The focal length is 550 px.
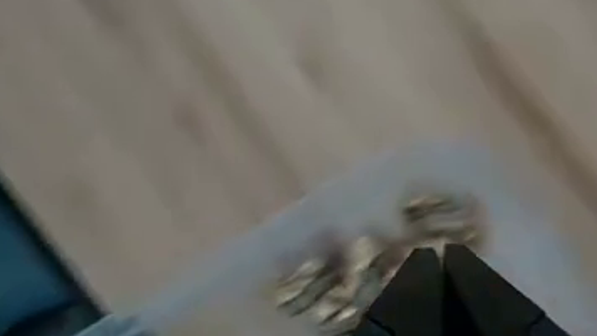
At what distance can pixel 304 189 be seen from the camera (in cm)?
34.3

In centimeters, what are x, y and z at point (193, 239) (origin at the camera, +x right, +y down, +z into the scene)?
(-7.0, 4.9, 38.4)

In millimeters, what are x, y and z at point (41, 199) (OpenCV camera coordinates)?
(-187, 23, 429)

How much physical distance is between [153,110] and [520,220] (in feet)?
0.80

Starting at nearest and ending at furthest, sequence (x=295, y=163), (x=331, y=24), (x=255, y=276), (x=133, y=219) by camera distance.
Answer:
1. (x=331, y=24)
2. (x=295, y=163)
3. (x=255, y=276)
4. (x=133, y=219)

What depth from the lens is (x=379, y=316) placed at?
0.07 metres

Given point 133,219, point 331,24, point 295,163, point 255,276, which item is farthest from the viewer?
point 133,219

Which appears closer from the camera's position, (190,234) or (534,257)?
(534,257)

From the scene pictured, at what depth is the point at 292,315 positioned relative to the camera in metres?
0.36

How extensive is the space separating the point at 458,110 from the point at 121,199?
24.2cm

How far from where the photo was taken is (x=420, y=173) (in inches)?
12.30

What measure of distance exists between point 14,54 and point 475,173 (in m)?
0.33

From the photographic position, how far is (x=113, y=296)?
0.42m

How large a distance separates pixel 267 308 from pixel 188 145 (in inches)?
4.75

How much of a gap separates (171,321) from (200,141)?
0.450 ft

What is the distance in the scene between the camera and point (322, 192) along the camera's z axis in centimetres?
33.9

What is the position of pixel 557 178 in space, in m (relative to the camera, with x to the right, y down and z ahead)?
(0.142, 0.006, 0.282)

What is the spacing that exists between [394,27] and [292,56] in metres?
0.06

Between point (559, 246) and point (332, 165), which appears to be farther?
point (332, 165)

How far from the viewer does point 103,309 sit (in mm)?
430

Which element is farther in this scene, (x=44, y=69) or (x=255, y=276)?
(x=44, y=69)

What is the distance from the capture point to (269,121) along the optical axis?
0.34 meters

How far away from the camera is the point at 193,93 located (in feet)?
1.18
